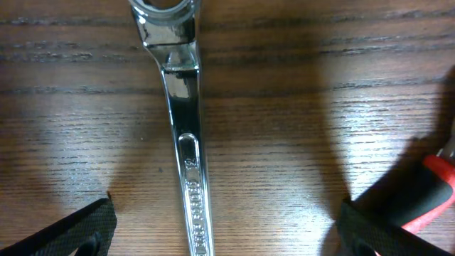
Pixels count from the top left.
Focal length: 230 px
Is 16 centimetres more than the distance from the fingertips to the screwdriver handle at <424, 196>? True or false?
true
